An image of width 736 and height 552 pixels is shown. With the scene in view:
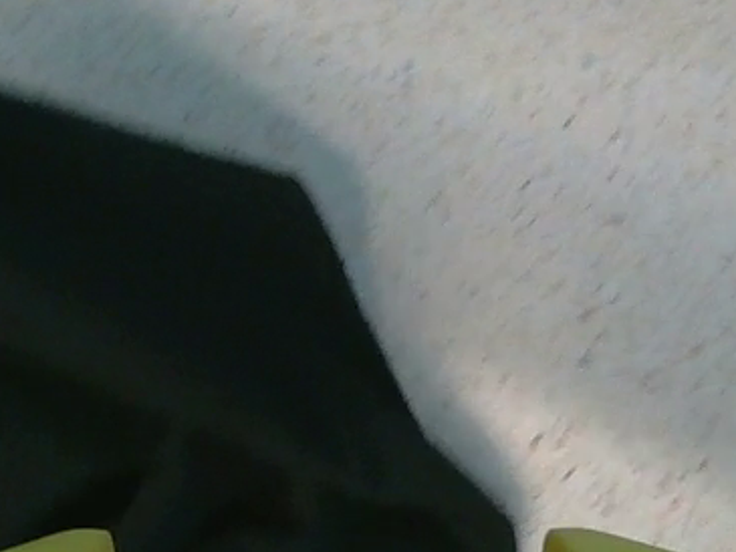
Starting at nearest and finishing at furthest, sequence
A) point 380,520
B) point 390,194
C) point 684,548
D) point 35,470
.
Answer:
point 35,470 < point 380,520 < point 684,548 < point 390,194

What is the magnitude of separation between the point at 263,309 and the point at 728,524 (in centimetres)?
18.2

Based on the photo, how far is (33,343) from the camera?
0.222 m

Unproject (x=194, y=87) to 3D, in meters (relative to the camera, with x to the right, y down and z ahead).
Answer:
(-0.074, -0.081, 0.333)

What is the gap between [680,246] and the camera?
1.056ft

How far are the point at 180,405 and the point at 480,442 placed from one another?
116 millimetres

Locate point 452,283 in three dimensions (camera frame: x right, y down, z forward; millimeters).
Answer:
(33, 3, 311)

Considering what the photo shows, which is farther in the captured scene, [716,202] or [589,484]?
[716,202]

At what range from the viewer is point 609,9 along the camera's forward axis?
35.8 cm

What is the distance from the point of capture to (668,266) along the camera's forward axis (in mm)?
319

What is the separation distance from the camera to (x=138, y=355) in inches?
9.06

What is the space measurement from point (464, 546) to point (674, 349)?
0.378 ft

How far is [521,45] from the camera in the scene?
0.350 m

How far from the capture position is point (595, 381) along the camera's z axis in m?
0.302

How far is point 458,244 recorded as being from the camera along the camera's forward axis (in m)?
0.317

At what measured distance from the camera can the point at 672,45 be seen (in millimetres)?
354

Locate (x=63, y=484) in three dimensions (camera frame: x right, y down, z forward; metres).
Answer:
(-0.088, 0.060, 0.221)

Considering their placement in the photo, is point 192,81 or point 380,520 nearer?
point 380,520

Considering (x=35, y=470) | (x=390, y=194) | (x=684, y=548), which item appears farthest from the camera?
(x=390, y=194)

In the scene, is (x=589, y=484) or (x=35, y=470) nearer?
(x=35, y=470)

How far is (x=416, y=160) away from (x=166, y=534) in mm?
179

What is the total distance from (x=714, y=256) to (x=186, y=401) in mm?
216
